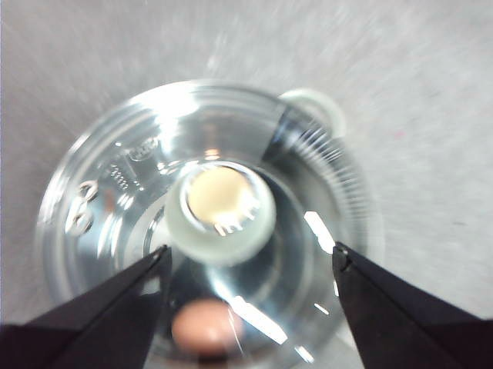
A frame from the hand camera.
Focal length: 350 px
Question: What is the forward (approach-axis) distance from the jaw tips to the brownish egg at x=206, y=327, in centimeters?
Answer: 11.0cm

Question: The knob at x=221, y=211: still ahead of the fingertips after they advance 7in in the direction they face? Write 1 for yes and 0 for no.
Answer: 0

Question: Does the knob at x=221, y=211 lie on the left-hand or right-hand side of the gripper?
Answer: Left

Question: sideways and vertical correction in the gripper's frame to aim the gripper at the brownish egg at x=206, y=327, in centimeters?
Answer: Left 3.6cm, then down 13.5cm

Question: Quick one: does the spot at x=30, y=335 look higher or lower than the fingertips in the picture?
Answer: Lower

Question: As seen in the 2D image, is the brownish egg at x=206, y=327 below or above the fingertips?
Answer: Below

